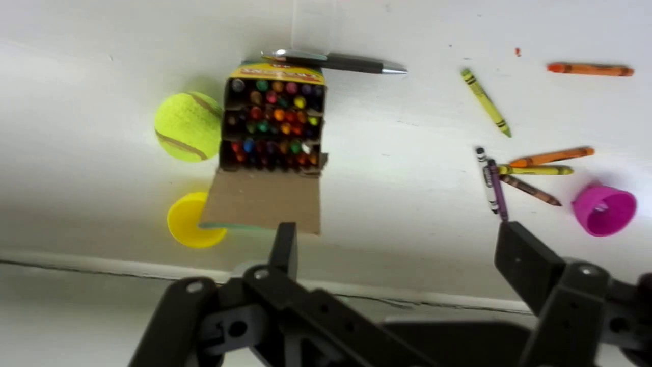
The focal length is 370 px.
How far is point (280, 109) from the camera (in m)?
0.267
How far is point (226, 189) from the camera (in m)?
0.246
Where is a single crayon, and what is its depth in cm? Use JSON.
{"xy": [486, 104], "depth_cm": 37.0}
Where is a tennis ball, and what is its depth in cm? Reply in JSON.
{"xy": [188, 126], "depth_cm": 31.0}
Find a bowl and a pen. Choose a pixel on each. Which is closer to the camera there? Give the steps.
Bowl: pixel (186, 227), depth ≈ 38.7 cm
Pen: pixel (351, 63), depth ≈ 34.4 cm
Depths: 34.4 < 38.7
Answer: pen
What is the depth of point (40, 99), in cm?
34.7
